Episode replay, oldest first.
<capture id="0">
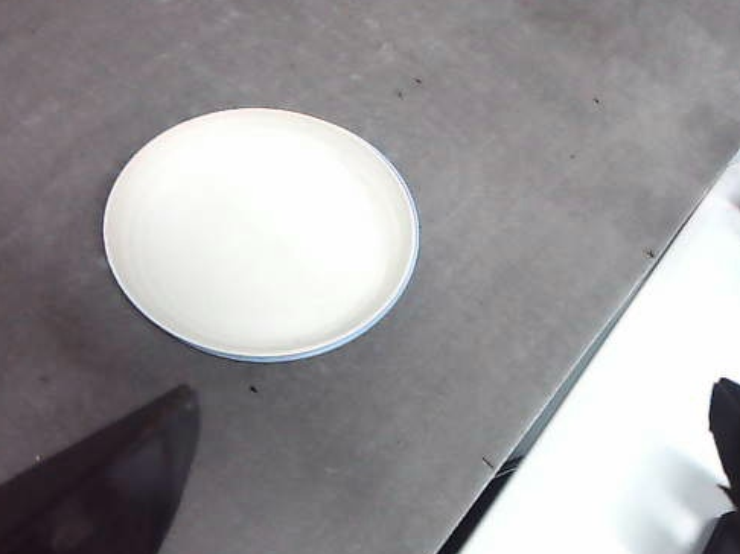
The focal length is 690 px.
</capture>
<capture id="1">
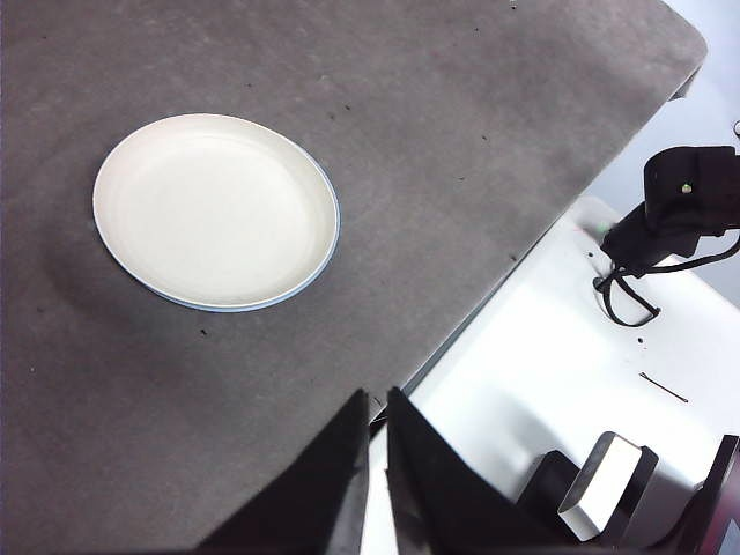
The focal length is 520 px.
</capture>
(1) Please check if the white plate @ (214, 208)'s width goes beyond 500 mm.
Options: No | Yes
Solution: No
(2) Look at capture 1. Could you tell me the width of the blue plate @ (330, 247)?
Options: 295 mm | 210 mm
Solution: 210 mm
